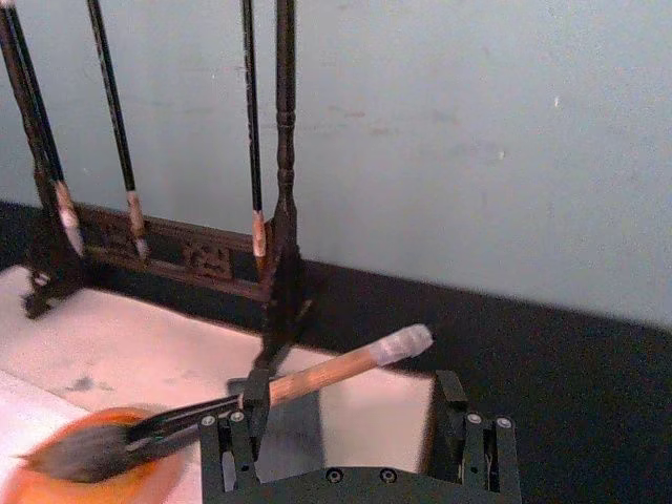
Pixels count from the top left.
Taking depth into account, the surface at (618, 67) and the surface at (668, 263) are 190 mm apart.
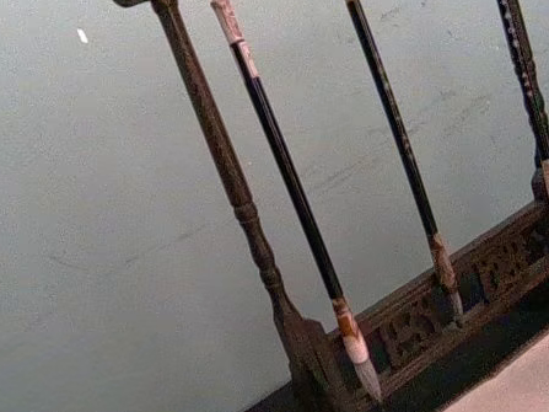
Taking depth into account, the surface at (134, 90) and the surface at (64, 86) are 52 mm apart.
